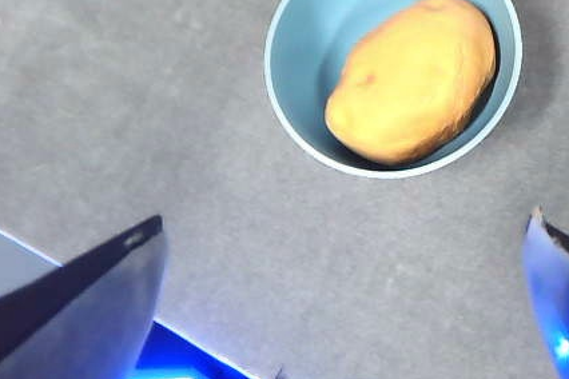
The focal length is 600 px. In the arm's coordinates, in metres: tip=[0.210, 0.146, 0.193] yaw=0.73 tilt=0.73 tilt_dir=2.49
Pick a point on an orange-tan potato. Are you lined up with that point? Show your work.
Orange-tan potato: pixel (414, 80)
Where the gripper would land if lowered vertically: (400, 288)
Offset right in the picture ~ 0.011 m
Offset up in the picture ~ 0.088 m
Picture right, in the arm's axes = (cos(yaw), sin(yaw)) = (cos(0.73), sin(0.73)) = (0.745, 0.667)
Picture up, in the arm's axes = (-sin(yaw), cos(yaw)) = (-0.667, 0.745)
Move = offset right * picture right + offset up * picture up = 0.011 * (0.745, 0.667) + 0.088 * (-0.667, 0.745) = (-0.051, 0.073) m
Goal = tip + move = (0.210, 0.146) + (-0.051, 0.073) = (0.159, 0.219) m
Distance to move = sqrt((-0.051)**2 + 0.073**2) = 0.089 m
Lined up (within 0.02 m)? 0.089 >= 0.02, so no
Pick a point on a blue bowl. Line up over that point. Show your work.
Blue bowl: pixel (298, 36)
Where the gripper would land if lowered vertically: (400, 288)
Offset right in the picture ~ -0.048 m
Offset up in the picture ~ 0.123 m
Picture right, in the arm's axes = (cos(yaw), sin(yaw)) = (cos(0.73), sin(0.73)) = (0.745, 0.667)
Picture up, in the arm's axes = (-sin(yaw), cos(yaw)) = (-0.667, 0.745)
Move = offset right * picture right + offset up * picture up = -0.048 * (0.745, 0.667) + 0.123 * (-0.667, 0.745) = (-0.118, 0.060) m
Goal = tip + move = (0.210, 0.146) + (-0.118, 0.060) = (0.092, 0.206) m
Distance to move = sqrt((-0.118)**2 + 0.060**2) = 0.132 m
Lined up already (within 0.02 m)? 0.132 >= 0.02, so no
